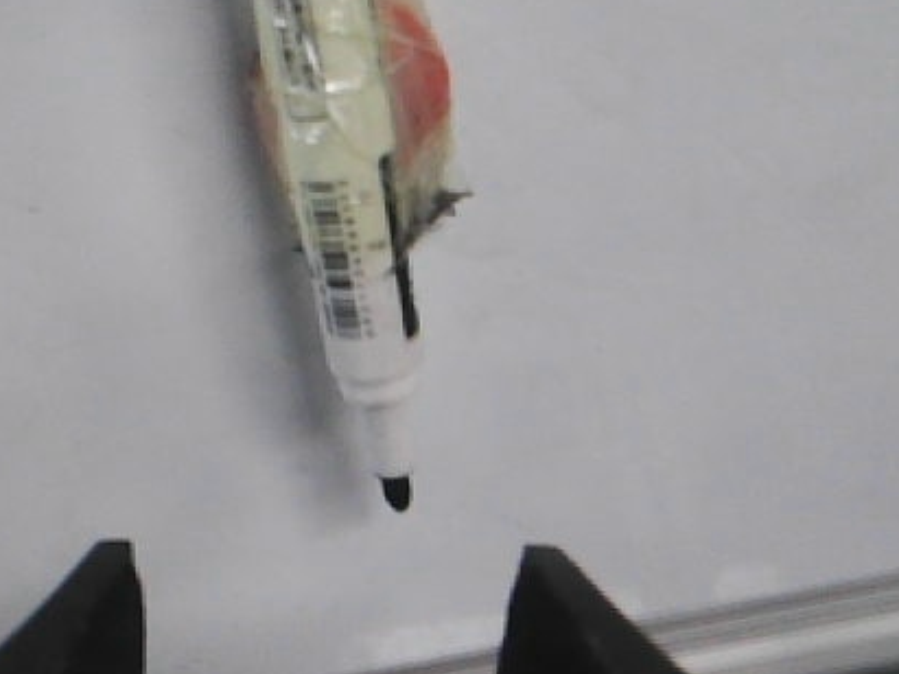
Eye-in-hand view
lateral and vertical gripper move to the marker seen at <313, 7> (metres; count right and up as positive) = [0.00, 0.06]
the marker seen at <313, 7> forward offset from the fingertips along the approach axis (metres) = 0.05
